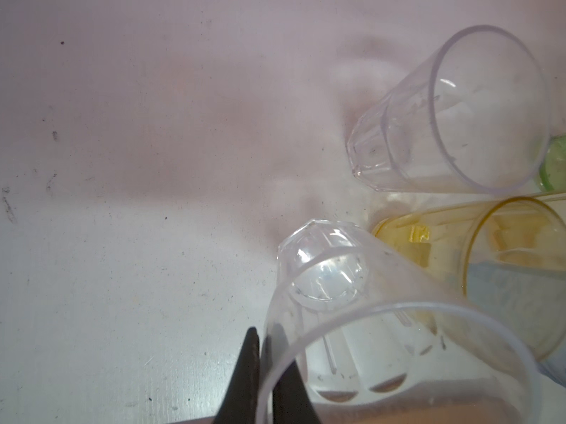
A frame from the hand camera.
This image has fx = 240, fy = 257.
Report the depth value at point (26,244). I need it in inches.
approx. 5.6 in
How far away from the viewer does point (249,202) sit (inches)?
approx. 7.3 in
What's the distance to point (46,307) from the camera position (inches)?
approx. 5.7 in
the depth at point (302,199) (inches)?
approx. 7.8 in
